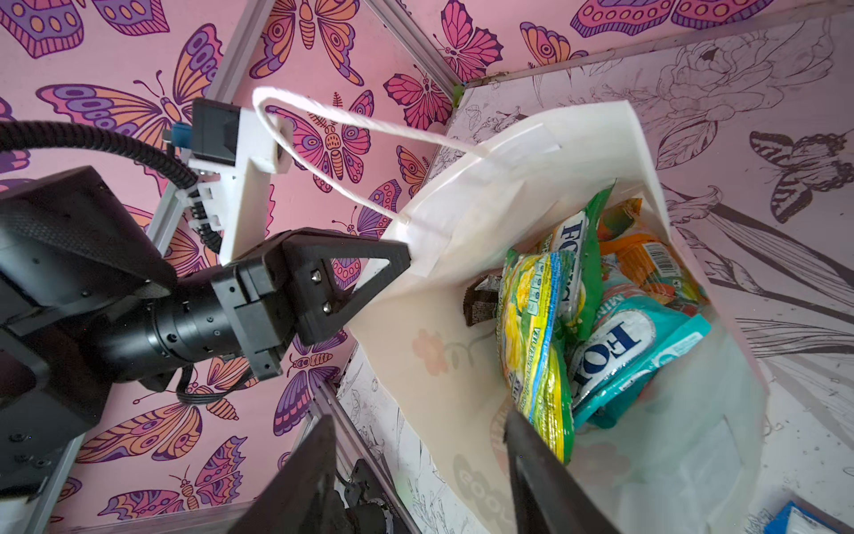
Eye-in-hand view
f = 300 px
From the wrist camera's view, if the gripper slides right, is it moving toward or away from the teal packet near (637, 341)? toward
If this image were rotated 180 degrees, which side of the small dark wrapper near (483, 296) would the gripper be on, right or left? right
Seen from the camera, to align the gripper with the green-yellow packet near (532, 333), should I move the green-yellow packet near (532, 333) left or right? left
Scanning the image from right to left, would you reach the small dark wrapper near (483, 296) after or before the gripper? before
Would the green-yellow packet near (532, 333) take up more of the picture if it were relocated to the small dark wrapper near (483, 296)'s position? no
